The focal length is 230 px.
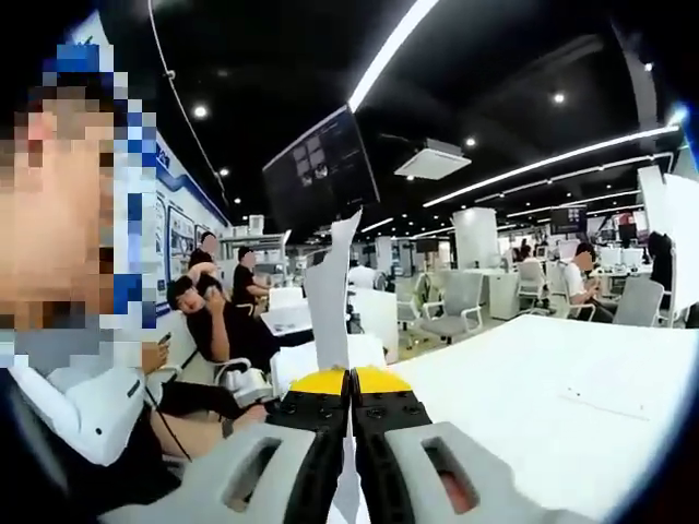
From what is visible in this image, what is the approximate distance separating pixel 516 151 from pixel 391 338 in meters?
3.58

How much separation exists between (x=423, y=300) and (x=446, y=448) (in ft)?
8.91

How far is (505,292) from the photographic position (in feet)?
9.79

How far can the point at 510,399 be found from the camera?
0.35 metres

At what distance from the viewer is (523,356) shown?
1.700 feet

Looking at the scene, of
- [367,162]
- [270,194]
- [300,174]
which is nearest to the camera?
[367,162]

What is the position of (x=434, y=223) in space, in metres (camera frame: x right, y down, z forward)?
(1.955, -0.981, 5.045)

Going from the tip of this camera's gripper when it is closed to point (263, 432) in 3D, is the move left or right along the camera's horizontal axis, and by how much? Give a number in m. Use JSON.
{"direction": "left", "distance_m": 0.038}

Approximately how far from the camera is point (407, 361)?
666mm

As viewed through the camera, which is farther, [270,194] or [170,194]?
[170,194]

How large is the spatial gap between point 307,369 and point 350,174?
592mm

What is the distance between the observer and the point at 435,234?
505.2 centimetres

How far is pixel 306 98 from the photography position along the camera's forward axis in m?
1.99

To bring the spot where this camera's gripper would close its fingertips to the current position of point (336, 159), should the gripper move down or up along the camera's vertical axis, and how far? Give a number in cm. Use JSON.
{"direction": "up", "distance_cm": 41.6}

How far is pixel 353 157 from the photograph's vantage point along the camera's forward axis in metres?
0.69

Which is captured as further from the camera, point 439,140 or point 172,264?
point 439,140

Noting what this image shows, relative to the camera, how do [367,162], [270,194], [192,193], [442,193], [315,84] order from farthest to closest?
[442,193] → [192,193] → [315,84] → [270,194] → [367,162]

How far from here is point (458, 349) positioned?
693 millimetres

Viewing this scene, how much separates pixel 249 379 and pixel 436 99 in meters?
2.93

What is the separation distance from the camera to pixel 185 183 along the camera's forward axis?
2.40 m

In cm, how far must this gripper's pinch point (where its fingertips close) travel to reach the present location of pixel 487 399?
45.5

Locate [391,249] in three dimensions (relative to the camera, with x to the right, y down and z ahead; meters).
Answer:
(0.899, -0.346, 4.917)

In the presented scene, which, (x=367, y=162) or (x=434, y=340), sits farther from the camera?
(x=434, y=340)

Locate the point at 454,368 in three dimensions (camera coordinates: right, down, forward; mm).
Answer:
(303, 297, 568)

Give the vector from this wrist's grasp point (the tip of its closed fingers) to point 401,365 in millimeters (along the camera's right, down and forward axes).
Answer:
(147, 252, 524)

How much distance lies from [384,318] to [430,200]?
3.69 m

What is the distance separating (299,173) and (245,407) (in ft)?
2.71
